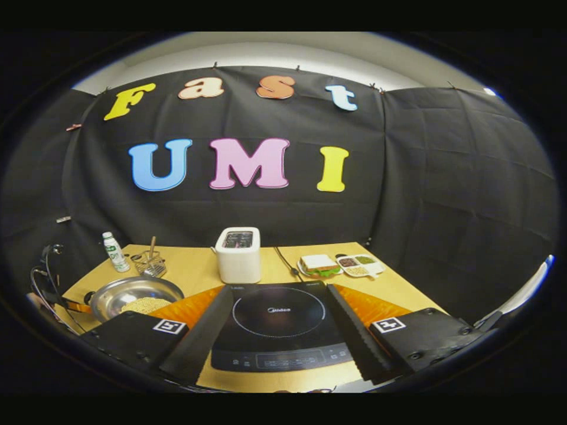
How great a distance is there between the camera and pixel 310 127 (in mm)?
781

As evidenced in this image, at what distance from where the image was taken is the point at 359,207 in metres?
0.960

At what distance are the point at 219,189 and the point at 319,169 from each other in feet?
1.630

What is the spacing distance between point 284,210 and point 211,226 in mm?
379

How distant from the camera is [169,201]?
76.6 cm

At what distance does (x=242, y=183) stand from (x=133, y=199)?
648 mm

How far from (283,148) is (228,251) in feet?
1.945

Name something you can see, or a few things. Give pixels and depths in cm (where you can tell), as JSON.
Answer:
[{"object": "sandwich plate", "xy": [319, 265], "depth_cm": 53.6}, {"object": "white toaster", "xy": [238, 255], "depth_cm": 44.6}, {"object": "pot", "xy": [136, 295]}, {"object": "cooktop", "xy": [277, 324], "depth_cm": 28.4}, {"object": "divided dish", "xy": [360, 265], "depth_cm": 59.0}]

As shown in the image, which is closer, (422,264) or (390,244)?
(422,264)

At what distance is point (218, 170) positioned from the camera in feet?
2.536

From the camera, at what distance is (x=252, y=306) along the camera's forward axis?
1.123 ft

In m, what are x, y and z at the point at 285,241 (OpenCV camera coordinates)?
(0.011, 0.174, 0.939)

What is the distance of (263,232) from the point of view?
0.902 m

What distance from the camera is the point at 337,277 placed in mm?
531

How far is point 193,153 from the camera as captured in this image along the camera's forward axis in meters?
0.721

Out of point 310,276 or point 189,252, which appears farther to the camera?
point 189,252

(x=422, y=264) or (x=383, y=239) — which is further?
(x=383, y=239)

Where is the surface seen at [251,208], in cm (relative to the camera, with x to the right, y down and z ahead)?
(-15.4, -2.5, 85.4)
